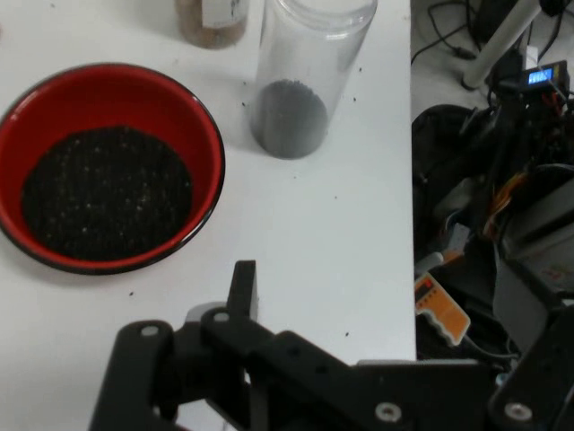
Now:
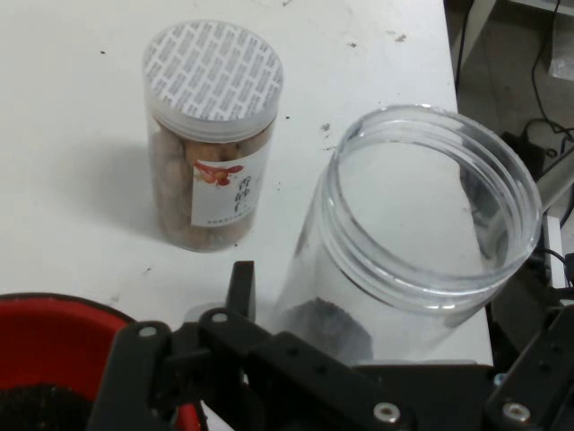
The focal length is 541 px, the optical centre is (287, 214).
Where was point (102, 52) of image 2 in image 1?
out of view
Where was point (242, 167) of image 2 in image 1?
out of view
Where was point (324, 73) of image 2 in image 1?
out of view
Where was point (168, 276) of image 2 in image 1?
[189, 66]
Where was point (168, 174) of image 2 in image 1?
out of view
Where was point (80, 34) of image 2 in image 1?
out of view
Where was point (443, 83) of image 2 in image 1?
out of view
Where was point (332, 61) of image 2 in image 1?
out of view
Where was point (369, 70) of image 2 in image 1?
out of view
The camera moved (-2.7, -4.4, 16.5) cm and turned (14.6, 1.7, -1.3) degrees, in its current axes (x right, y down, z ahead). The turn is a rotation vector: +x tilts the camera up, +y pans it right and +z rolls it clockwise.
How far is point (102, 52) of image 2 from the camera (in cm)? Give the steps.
Match in image 1: out of view, so can't triangulate
Estimated depth ≈ 40.6 cm
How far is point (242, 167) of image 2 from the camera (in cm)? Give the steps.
Match in image 1: out of view, so can't triangulate
Estimated depth ≈ 26.7 cm
